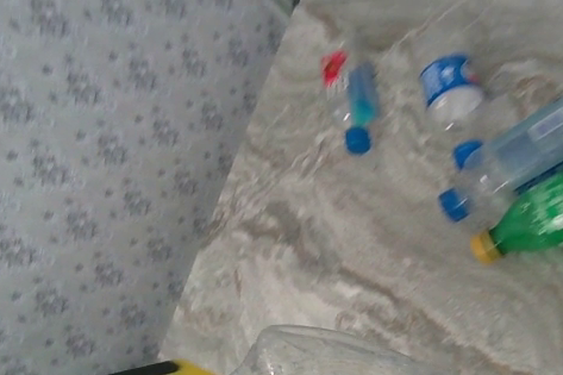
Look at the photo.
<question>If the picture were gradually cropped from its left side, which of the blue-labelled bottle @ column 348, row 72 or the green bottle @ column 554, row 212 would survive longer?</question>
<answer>the green bottle</answer>
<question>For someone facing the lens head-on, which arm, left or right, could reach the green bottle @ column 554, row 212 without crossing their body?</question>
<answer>left</answer>
